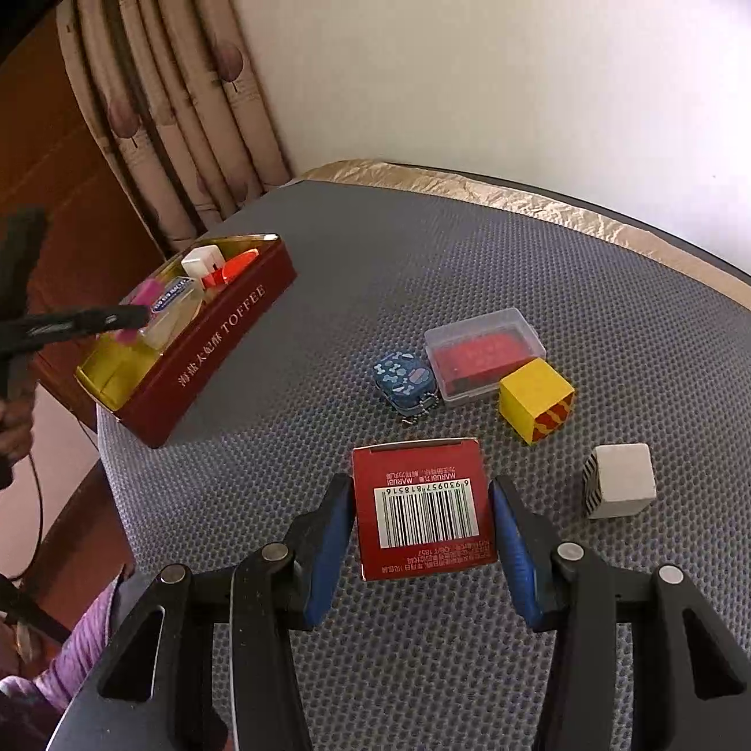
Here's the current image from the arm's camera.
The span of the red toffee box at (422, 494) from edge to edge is 41 millimeters.
